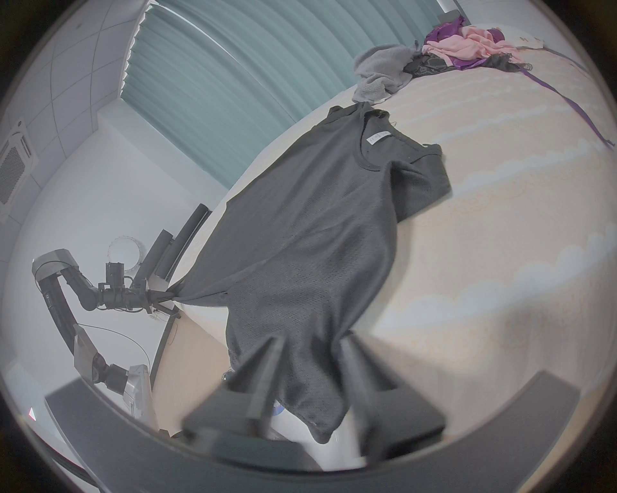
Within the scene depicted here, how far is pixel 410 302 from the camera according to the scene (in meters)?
0.077

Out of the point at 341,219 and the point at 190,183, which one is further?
the point at 190,183

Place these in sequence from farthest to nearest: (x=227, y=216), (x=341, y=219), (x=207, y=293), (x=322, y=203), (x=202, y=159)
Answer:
(x=202, y=159) → (x=227, y=216) → (x=207, y=293) → (x=322, y=203) → (x=341, y=219)

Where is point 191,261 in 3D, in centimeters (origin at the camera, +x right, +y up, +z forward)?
(-45.4, -6.1, 56.6)

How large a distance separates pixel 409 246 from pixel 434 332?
52 millimetres

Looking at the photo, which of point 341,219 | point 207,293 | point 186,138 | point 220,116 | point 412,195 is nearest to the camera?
point 412,195

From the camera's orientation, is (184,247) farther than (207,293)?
Yes

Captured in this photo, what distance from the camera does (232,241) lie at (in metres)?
0.349

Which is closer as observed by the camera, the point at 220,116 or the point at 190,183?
the point at 220,116

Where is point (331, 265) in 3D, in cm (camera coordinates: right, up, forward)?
(1.9, -1.5, 13.0)

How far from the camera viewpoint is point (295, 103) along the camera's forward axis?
1297mm

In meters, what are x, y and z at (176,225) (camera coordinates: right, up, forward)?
(-1.803, 0.283, 1.916)

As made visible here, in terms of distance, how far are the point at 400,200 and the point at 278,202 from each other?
200 millimetres

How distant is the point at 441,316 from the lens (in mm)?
62

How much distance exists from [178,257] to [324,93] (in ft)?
8.119

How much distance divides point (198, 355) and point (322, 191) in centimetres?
154.3

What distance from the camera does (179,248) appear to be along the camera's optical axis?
6.051ft

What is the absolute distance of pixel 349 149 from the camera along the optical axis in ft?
0.686

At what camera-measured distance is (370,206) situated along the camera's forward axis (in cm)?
12.9

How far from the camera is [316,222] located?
17.3 centimetres

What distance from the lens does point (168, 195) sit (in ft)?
5.954

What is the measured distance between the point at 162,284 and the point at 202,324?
2314mm

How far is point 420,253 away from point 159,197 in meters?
2.720
